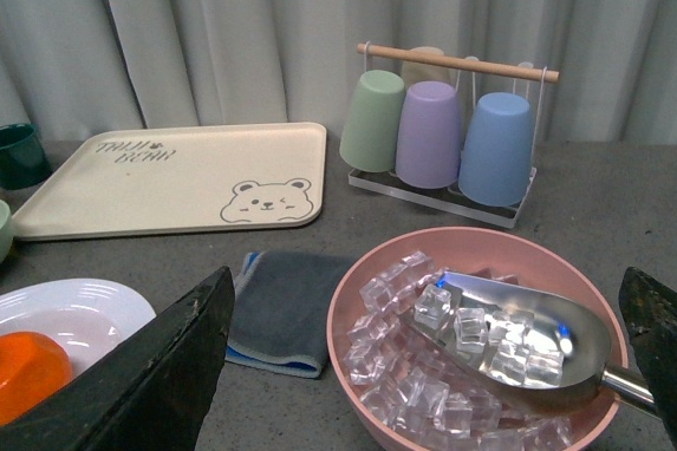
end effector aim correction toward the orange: Left 267 mm, down 224 mm.
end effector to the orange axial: 146 mm.
